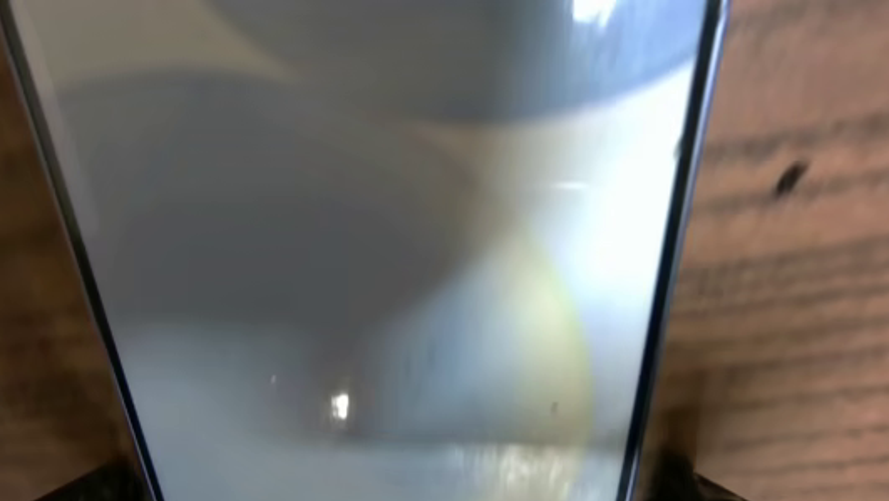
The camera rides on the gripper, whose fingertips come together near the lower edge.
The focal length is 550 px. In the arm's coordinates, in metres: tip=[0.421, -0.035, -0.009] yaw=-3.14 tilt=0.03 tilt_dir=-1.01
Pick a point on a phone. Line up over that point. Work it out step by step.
Phone: at (374, 181)
Where the gripper would land: (398, 495)
Error right in the picture ≈ -0.003 m
Error up in the picture ≈ 0.056 m
Picture right, in the arm's axes = (cos(yaw), sin(yaw)) = (cos(-3.14), sin(-3.14)) = (-1.000, -0.002)
Picture up, in the arm's axes = (-sin(yaw), cos(yaw)) = (0.002, -1.000)
Move = error right × picture right + error up × picture up = -0.003 × (-1.000, -0.002) + 0.056 × (0.002, -1.000) = (0.003, -0.056) m
Goal = tip + move = (0.421, -0.035) + (0.003, -0.056) = (0.424, -0.091) m
Distance to move = √(0.003² + (-0.056)²) = 0.056 m
Lined up already (within 0.02 m)? 0.056 ≥ 0.02, so no
